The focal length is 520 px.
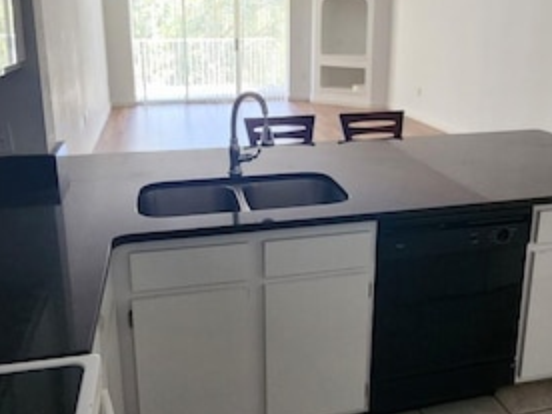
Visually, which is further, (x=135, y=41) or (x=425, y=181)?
(x=135, y=41)

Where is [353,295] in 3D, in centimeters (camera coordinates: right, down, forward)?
(27, 29, 181)

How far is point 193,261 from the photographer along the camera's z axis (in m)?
1.65

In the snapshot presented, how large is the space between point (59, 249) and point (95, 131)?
16.5 ft

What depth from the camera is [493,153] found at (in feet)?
7.80

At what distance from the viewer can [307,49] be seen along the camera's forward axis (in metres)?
8.79

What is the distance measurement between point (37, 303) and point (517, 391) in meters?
1.90

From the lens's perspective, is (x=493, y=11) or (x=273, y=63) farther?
(x=273, y=63)

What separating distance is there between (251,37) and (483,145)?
677 centimetres

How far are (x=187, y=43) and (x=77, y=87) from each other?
3.81 metres

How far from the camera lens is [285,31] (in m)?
8.69

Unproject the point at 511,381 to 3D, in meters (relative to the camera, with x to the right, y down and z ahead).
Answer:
(0.93, 0.67, 2.10)

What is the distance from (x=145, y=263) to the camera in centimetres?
163

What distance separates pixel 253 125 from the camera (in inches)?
108

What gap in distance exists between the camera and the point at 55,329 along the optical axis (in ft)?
3.84

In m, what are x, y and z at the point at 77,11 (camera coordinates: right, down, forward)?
(-2.00, -2.01, 5.20)

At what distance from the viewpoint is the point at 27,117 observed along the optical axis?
6.45 feet

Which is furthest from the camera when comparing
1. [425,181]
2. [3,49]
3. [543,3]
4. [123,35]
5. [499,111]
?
[123,35]

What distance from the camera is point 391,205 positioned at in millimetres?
1763

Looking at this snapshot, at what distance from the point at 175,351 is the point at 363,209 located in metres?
0.76

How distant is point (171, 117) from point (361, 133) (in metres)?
4.87

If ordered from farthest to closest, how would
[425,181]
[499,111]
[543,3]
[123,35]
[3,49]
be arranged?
1. [123,35]
2. [499,111]
3. [543,3]
4. [425,181]
5. [3,49]

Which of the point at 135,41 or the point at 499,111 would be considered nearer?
the point at 499,111
